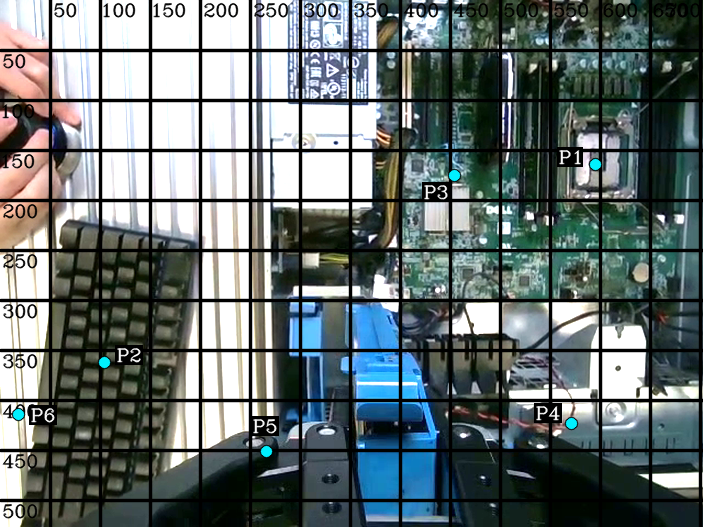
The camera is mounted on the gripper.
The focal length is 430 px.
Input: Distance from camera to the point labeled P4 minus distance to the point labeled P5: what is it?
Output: 27 centimeters
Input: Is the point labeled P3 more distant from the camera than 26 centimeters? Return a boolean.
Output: true
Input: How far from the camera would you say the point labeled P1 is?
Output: 43 centimeters
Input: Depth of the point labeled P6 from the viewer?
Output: 44 centimeters
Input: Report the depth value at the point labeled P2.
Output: 41 centimeters
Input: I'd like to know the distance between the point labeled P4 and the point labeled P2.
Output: 43 centimeters
